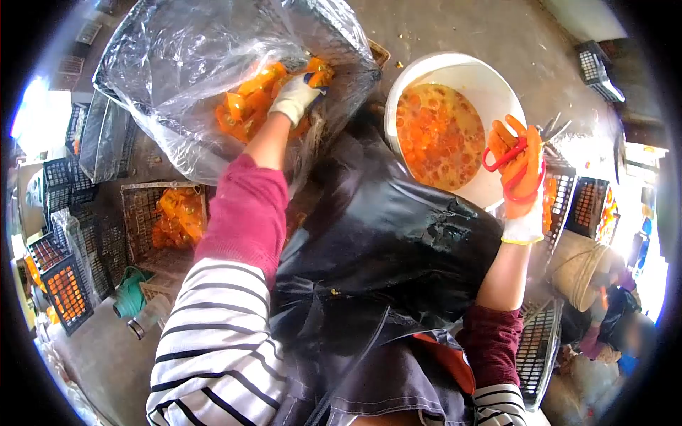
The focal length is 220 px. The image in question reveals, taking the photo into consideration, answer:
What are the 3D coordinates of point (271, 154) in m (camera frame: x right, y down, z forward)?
(-0.101, -0.075, 0.295)

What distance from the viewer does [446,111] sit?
1.511ft

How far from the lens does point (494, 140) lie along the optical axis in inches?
10.57

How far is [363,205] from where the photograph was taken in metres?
0.270

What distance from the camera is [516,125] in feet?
0.817

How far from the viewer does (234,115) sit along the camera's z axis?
36.9 centimetres

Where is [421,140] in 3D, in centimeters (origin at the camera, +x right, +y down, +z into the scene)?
(18.5, -15.7, 47.5)

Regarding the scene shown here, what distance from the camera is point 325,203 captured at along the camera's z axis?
28.9 cm

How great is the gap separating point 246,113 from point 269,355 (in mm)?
432

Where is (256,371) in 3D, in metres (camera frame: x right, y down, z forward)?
(-0.053, 0.100, 0.098)

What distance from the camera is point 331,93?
0.423 metres

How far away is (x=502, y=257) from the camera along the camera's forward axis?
260mm

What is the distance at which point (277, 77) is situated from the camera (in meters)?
0.441

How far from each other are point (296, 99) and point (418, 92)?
0.296 metres

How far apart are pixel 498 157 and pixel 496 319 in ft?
0.821
